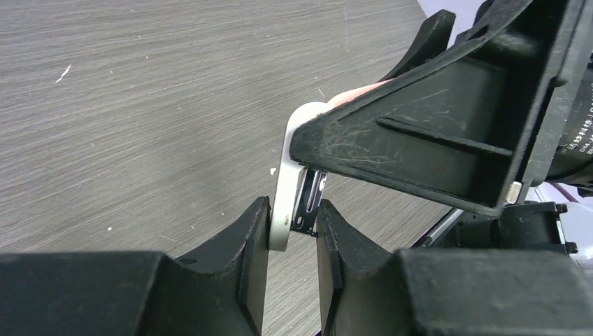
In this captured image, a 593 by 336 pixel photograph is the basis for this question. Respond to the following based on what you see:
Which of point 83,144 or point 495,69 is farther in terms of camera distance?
point 83,144

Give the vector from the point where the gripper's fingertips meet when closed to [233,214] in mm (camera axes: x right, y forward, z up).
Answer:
(-69, 192, -32)

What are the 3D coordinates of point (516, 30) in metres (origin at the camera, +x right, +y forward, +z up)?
(0.079, 0.107, 0.050)

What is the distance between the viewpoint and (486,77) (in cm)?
11.4

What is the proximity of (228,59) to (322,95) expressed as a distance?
14.4 centimetres

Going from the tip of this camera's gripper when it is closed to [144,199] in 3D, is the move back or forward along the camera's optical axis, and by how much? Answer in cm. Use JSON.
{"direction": "forward", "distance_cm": 15.4}

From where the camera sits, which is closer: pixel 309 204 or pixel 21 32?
pixel 309 204

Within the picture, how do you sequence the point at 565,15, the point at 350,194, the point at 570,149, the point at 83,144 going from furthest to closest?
the point at 350,194 → the point at 83,144 → the point at 570,149 → the point at 565,15

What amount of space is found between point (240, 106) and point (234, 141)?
0.049 metres

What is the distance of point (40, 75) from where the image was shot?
11.52 inches

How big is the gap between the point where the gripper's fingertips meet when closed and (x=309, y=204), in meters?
0.022

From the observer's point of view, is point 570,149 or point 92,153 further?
point 92,153

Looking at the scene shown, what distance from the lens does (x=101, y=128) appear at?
0.304 metres

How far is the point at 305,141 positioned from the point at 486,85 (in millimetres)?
72

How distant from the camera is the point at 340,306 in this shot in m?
0.065

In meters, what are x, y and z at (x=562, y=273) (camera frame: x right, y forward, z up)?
(0.029, 0.032, -0.011)

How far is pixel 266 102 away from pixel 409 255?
0.385m

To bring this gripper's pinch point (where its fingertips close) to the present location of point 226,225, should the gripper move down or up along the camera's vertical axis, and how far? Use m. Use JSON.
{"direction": "down", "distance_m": 0.043}

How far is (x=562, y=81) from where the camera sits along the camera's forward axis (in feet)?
0.336

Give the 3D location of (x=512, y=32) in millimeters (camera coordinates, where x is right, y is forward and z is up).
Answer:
(77, 106, 49)

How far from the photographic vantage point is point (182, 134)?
34.0cm

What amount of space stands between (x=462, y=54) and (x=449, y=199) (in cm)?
5.2

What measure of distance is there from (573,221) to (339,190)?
278 millimetres

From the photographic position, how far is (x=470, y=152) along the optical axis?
11.5 centimetres

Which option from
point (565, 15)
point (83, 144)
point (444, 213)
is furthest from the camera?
point (444, 213)

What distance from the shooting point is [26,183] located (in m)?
0.264

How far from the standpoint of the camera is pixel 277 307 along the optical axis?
0.333 meters
